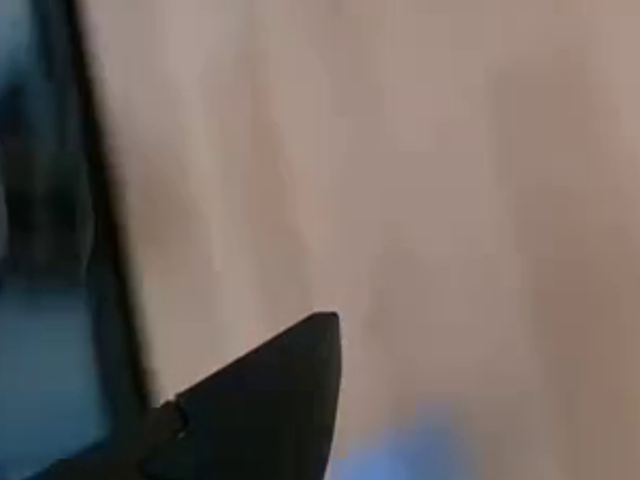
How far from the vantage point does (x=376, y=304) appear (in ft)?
0.975

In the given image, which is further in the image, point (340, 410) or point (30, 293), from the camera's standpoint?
point (30, 293)

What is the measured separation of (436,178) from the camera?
286mm

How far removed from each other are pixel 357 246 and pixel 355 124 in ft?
0.173

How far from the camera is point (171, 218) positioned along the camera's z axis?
1.137 ft

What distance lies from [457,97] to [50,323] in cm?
23.2

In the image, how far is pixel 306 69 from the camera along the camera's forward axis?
0.315 metres

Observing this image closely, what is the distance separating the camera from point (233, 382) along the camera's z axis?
0.083 metres

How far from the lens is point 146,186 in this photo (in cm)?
35.4

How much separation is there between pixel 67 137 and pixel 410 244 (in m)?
0.190

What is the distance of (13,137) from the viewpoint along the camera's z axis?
0.388 metres

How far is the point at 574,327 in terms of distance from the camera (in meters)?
0.258

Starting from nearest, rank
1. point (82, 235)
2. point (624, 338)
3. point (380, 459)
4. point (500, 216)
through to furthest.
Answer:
point (624, 338), point (500, 216), point (380, 459), point (82, 235)

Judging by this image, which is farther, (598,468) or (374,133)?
(374,133)

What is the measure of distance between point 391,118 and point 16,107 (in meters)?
0.208

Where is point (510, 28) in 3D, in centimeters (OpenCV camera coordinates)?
(7.7, -8.6, 27.2)

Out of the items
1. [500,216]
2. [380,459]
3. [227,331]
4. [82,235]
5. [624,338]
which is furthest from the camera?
[82,235]

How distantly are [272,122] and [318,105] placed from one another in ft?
0.080

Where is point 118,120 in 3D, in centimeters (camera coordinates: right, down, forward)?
(-9.6, -5.9, 36.2)

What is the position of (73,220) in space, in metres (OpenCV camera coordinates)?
(-0.118, -0.010, 0.367)

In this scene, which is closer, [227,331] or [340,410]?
[340,410]

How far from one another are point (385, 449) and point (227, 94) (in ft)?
0.574

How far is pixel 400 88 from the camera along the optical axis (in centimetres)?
29.4
